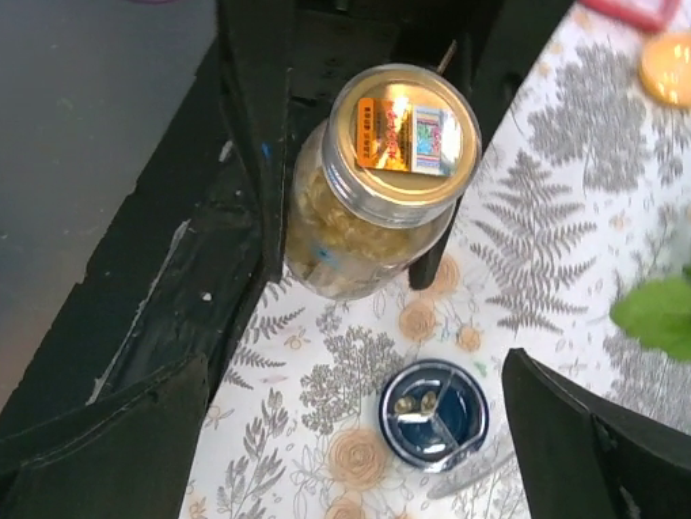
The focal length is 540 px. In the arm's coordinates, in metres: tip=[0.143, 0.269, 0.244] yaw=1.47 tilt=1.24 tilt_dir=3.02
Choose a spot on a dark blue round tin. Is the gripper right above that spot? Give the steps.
Dark blue round tin: pixel (433, 409)
Spot straight below the gripper: (341, 448)
Error right in the picture: about 0.063 m
Error up in the picture: about 0.025 m
Picture right, in the arm's axes = (cos(yaw), sin(yaw)) = (cos(1.47), sin(1.47)) = (0.101, 0.995)
Picture up, in the arm's axes = (-sin(yaw), cos(yaw)) = (-0.995, 0.101)
Move = error right * picture right + error up * picture up = 0.063 * (0.101, 0.995) + 0.025 * (-0.995, 0.101) = (-0.019, 0.065) m
New position = tip + move = (0.143, 0.269) + (-0.019, 0.065) = (0.124, 0.334) m
Length of the move = sqrt((-0.019)^2 + 0.065^2) = 0.068 m
Lined up (within 0.02 m)? 0.068 >= 0.02, so no
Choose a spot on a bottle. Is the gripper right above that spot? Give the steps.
Bottle: pixel (382, 171)
Spot straight below the gripper: (341, 448)
Error right in the picture: about 0.005 m
Error up in the picture: about 0.040 m
Picture right, in the arm's axes = (cos(yaw), sin(yaw)) = (cos(1.47), sin(1.47)) = (0.101, 0.995)
Picture up, in the arm's axes = (-sin(yaw), cos(yaw)) = (-0.995, 0.101)
Move = error right * picture right + error up * picture up = 0.005 * (0.101, 0.995) + 0.040 * (-0.995, 0.101) = (-0.039, 0.009) m
New position = tip + move = (0.143, 0.269) + (-0.039, 0.009) = (0.104, 0.278) m
Length of the move = sqrt((-0.039)^2 + 0.009^2) = 0.040 m
Lined up (within 0.02 m)? 0.040 >= 0.02, so no
